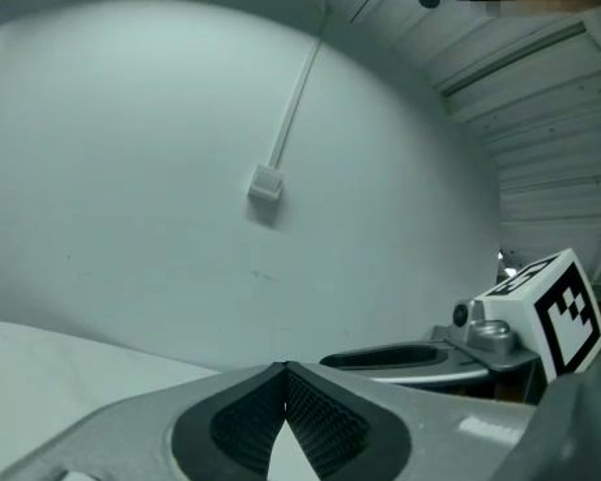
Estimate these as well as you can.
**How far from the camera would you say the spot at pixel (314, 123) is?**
about 67.5 cm

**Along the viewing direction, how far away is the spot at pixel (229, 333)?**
about 52.7 cm

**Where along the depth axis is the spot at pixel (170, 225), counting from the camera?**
about 48.9 cm

